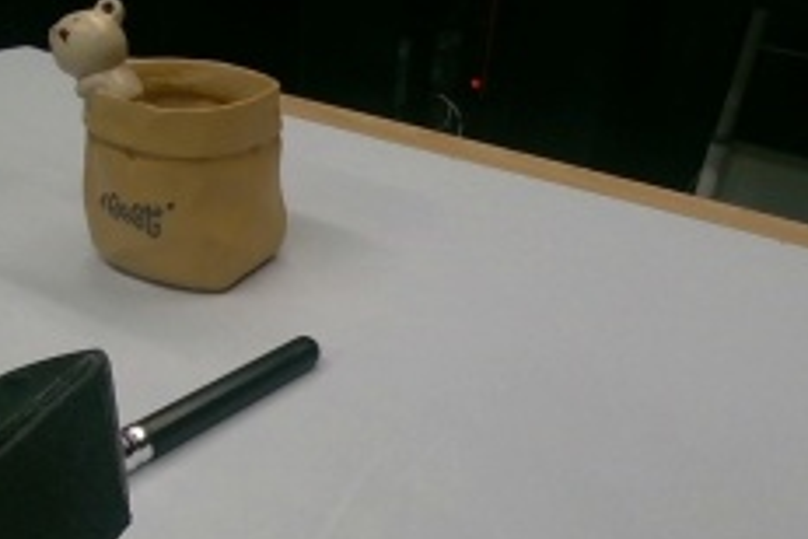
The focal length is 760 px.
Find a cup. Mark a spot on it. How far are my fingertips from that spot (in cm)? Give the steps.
Where the fingertips would meet: pixel (489, 400), depth ≈ 11.2 cm
Cup: pixel (180, 173), depth ≈ 28.7 cm
Forward = object depth − fingertip depth = 28.7 − 11.2 = 17.5 cm
Right of the fingertips ≈ -10.3 cm
Down from the fingertips ≈ -7.6 cm
Straight-line distance = √(forward² + right² + down²) = √(17.5² + (-10.3)² + (-7.6)²) = 21.7 cm
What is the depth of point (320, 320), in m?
0.307
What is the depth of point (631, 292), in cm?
34.3
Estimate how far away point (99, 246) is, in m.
0.325
